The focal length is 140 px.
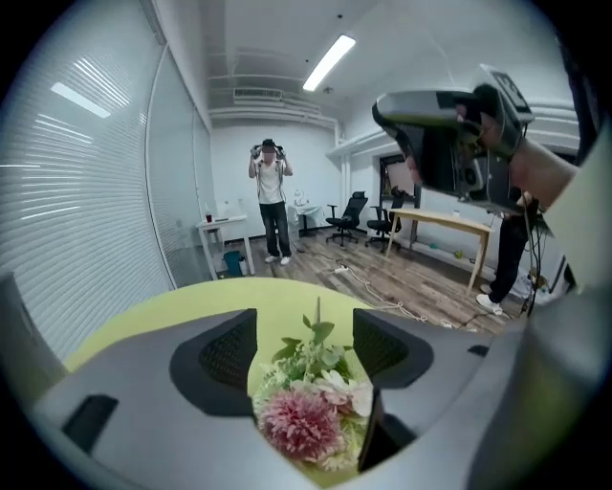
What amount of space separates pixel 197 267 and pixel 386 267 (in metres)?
2.367

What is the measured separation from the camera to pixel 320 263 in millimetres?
2040

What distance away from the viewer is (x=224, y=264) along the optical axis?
71.27 inches

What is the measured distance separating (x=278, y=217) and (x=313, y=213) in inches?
59.29

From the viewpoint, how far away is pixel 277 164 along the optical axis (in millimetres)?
1630

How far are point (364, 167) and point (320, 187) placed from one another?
114.5cm

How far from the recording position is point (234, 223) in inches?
61.02

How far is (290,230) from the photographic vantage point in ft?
10.975

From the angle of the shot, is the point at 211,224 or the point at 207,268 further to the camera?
the point at 207,268

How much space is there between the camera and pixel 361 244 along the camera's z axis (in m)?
2.682

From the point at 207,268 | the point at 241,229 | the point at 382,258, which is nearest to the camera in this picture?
the point at 207,268

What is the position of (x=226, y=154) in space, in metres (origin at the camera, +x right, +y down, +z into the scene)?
(-1.597, -1.768, 2.423)

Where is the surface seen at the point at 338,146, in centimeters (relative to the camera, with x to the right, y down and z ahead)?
(73.1, -210.5, 279.7)

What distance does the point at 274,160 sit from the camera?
160.2 cm

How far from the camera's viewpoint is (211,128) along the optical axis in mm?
2119

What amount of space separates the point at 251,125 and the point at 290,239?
2621 mm

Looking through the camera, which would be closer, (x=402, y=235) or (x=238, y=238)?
(x=402, y=235)

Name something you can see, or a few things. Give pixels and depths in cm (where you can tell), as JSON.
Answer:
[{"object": "person", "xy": [271, 196], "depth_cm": 175.1}, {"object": "pink bloom", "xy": [298, 422]}, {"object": "small white table", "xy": [229, 221], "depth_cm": 150.7}, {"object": "flowers", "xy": [316, 383]}]
